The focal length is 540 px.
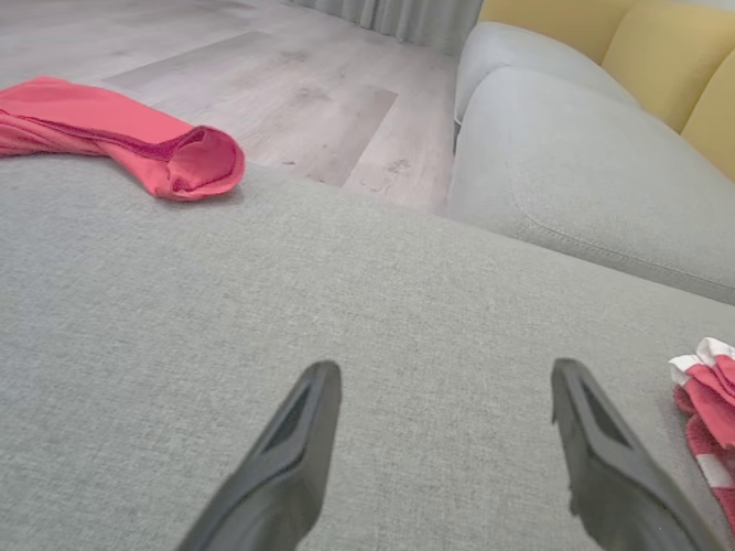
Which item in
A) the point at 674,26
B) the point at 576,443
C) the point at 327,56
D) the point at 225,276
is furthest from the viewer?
the point at 327,56

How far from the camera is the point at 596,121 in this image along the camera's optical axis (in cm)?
106.8

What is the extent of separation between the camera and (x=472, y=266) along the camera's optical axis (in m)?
0.391

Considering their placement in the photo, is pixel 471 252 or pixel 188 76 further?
pixel 188 76

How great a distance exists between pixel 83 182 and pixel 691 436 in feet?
1.333

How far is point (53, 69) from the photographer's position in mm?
1591

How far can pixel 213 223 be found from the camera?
36.6 cm

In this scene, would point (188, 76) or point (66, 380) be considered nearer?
point (66, 380)

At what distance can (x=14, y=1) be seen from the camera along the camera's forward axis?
6.702 ft

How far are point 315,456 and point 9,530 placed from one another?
0.156 meters

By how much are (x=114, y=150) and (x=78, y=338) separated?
200mm

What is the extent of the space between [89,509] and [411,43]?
368.2 cm

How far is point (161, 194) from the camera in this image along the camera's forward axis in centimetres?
37.7

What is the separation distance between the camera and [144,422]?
0.733ft

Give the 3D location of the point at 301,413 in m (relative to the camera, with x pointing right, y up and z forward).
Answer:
(-0.011, -0.023, 0.091)

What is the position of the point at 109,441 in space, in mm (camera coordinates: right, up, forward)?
(-98, -64, 215)

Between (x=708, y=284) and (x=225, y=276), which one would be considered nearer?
(x=225, y=276)

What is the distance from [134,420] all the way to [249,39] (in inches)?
98.62

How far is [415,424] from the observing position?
0.245m

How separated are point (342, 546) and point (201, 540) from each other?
0.143 m

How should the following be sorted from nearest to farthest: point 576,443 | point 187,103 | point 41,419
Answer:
point 576,443 → point 41,419 → point 187,103

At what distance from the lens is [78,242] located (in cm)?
32.0

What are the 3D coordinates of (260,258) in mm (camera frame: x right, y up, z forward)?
(-62, 9, 337)
